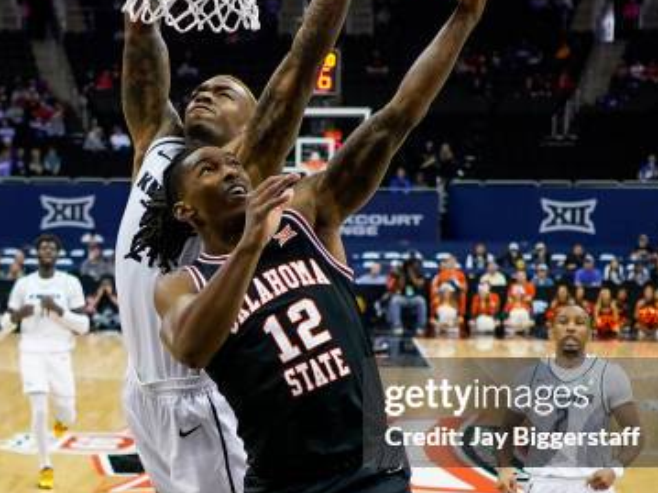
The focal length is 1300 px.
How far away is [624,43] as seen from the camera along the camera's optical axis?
1244 inches

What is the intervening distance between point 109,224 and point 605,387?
60.7ft

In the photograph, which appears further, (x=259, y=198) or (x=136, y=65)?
(x=136, y=65)

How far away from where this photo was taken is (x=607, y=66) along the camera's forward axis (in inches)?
1240

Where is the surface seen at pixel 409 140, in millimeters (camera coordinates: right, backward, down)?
(1733, -28164, -2290)

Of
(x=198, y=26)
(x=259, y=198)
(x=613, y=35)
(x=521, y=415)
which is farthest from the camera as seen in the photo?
(x=613, y=35)

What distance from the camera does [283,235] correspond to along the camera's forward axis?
141 inches

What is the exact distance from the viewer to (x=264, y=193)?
3.14 m

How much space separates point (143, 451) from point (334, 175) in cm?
133

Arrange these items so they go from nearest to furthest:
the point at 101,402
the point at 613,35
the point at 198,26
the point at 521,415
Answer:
the point at 198,26 < the point at 521,415 < the point at 101,402 < the point at 613,35

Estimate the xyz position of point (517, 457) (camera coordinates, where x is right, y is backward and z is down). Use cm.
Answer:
(83, -575, 93)

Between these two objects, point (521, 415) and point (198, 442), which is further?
point (521, 415)

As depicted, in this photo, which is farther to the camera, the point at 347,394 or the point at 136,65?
the point at 136,65

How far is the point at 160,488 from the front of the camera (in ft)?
14.3

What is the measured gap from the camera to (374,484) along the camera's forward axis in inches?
135

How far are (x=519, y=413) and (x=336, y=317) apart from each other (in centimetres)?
244

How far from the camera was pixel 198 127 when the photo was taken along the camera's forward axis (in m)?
4.18

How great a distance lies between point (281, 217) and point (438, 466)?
759 centimetres

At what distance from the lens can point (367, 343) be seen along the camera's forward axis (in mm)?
3613

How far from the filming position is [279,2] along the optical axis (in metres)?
33.1

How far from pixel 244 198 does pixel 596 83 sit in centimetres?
2866

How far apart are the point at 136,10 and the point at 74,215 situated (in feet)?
63.9

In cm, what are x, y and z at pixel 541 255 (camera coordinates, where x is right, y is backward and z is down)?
(352, -2176, 15)
